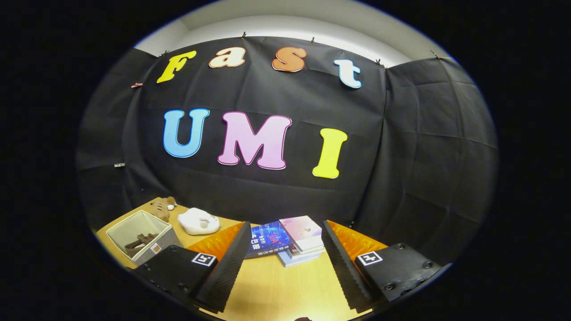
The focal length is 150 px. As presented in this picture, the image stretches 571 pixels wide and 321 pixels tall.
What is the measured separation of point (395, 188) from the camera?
69.4 cm

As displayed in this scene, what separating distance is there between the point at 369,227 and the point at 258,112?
3.496ft

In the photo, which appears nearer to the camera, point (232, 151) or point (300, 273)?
point (300, 273)

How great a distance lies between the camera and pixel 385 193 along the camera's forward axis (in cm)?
75.4

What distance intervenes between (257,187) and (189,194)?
1.457ft

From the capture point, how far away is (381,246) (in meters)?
0.079

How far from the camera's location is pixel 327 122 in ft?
2.491

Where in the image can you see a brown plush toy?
[163, 207]

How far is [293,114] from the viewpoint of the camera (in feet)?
2.379

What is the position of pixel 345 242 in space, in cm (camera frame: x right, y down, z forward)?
(4.6, 7.2, 9.8)

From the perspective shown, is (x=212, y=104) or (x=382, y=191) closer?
(x=212, y=104)

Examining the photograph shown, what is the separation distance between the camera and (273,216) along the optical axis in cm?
83.6

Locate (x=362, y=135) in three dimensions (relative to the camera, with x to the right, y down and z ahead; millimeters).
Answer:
(452, -219, 807)

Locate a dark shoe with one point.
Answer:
[135, 246]

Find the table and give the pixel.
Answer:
(285, 290)

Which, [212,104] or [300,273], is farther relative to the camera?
[212,104]

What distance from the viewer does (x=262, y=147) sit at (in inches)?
29.28

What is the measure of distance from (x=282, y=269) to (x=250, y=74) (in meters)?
1.054

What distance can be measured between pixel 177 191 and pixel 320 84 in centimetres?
114.0

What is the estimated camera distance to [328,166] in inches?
32.39
